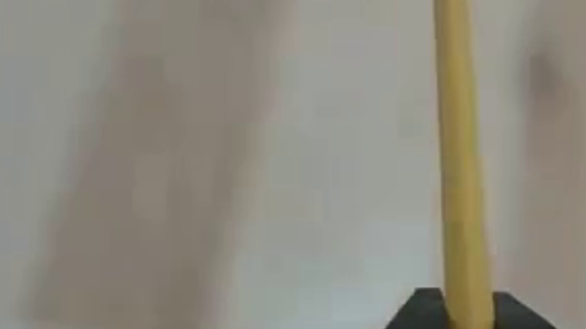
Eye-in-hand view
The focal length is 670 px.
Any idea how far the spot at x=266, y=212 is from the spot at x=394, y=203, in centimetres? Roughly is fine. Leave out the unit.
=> 4
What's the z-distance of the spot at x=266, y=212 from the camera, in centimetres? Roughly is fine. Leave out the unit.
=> 19
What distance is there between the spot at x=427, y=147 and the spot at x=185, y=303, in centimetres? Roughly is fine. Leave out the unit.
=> 9
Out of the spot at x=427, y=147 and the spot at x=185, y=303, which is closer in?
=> spot at x=185, y=303
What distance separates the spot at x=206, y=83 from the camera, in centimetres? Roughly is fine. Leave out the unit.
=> 21
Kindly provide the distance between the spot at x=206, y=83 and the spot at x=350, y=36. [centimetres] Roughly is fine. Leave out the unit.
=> 5
